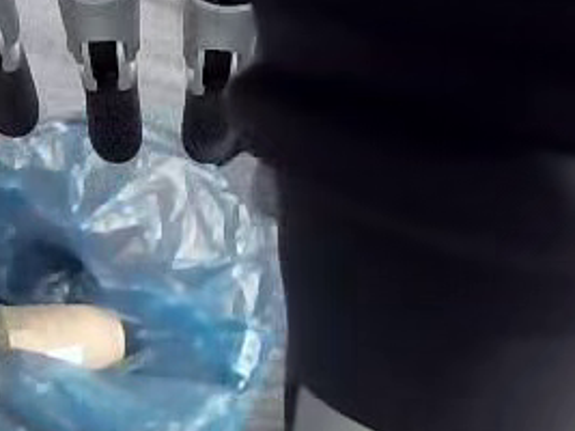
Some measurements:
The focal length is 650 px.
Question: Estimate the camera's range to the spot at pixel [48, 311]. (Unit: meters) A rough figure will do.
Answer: 0.48

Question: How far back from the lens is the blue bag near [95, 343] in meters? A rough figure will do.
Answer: 0.48

